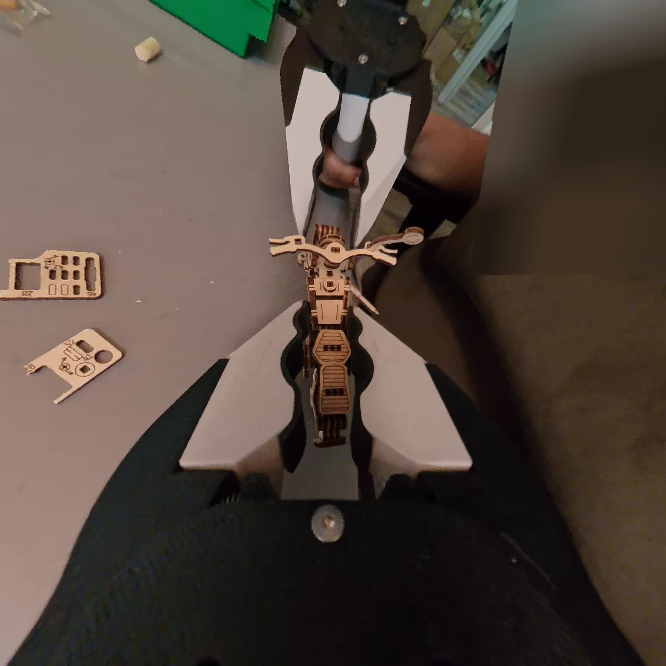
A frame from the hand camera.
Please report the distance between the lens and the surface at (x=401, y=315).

254 mm

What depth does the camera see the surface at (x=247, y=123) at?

270 mm

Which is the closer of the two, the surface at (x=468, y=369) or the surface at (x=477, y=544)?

The surface at (x=477, y=544)

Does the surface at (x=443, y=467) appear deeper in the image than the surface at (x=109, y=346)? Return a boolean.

False

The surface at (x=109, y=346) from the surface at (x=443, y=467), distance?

161 mm

